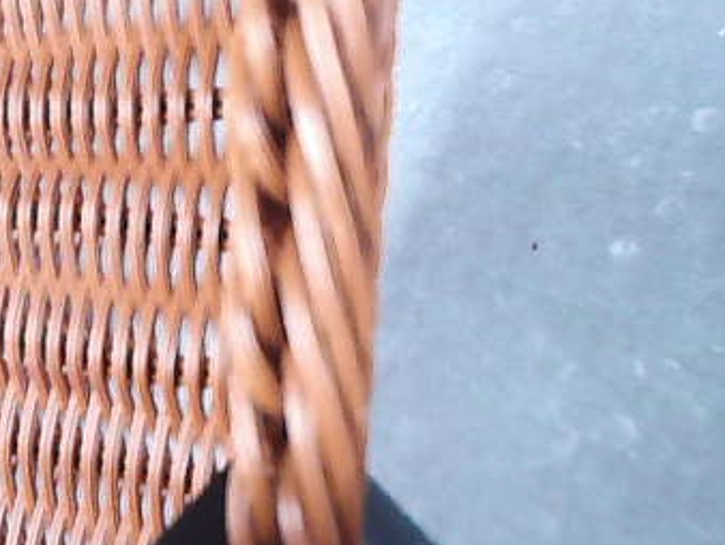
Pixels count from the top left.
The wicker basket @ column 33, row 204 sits 0.193 metres from the camera.
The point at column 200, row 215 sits 0.172 metres from the camera.
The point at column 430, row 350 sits 0.451 metres from the camera.
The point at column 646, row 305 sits 0.446 metres from the camera.
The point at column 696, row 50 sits 0.512 metres from the camera.
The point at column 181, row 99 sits 0.175 metres from the camera.
